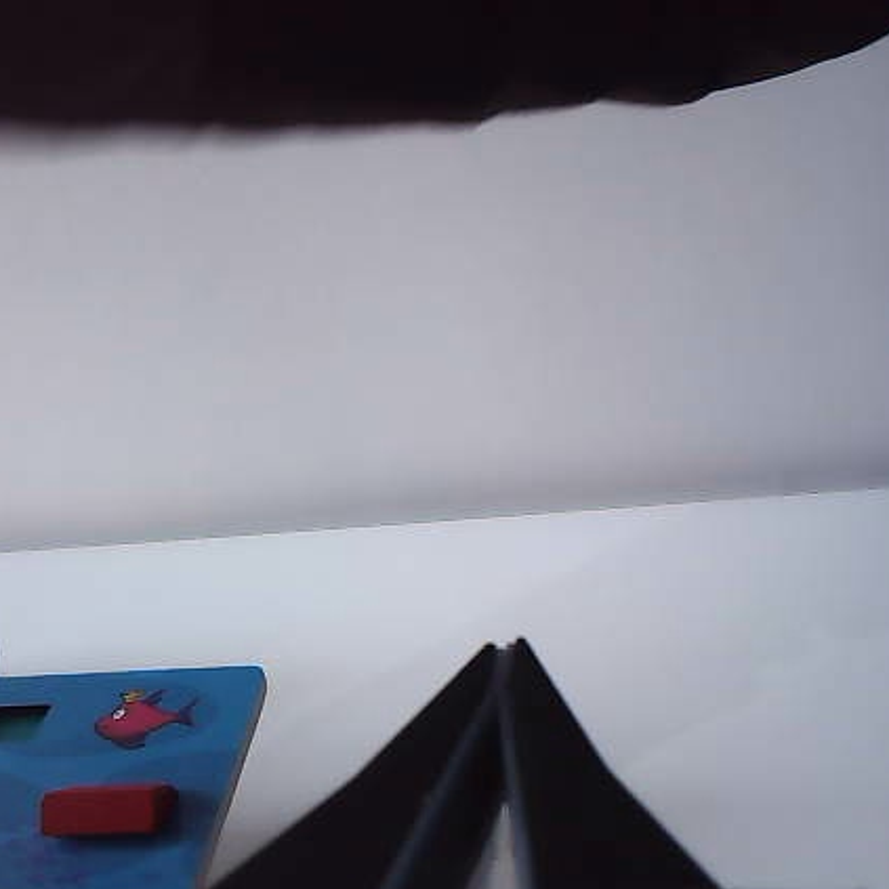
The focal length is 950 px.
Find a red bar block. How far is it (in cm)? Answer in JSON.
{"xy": [83, 810], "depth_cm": 26.3}
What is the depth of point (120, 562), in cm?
59.3
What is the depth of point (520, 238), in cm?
55.1
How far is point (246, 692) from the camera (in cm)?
30.5
